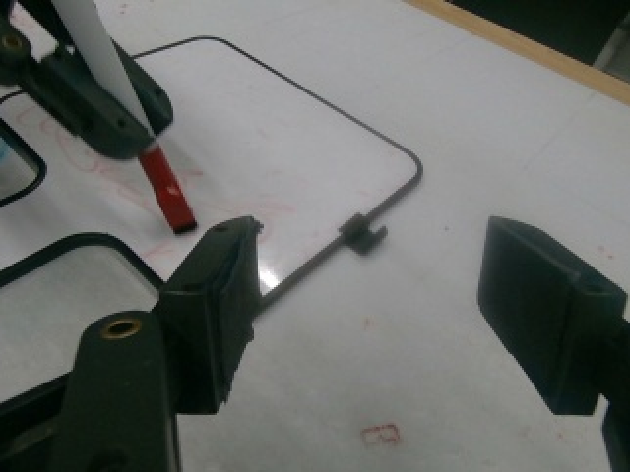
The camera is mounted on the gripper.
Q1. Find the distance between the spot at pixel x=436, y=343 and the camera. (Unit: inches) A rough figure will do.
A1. Its depth is about 7 inches.

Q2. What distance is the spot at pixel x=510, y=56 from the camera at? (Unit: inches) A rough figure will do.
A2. The spot at pixel x=510, y=56 sits about 15 inches away.

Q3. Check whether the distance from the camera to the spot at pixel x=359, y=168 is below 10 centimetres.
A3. no

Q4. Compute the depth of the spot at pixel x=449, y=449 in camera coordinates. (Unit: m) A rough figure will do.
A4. Looks like 0.15 metres.

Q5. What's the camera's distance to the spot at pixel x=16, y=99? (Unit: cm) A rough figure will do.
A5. It's 25 centimetres away.

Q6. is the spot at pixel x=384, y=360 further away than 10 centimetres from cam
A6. yes

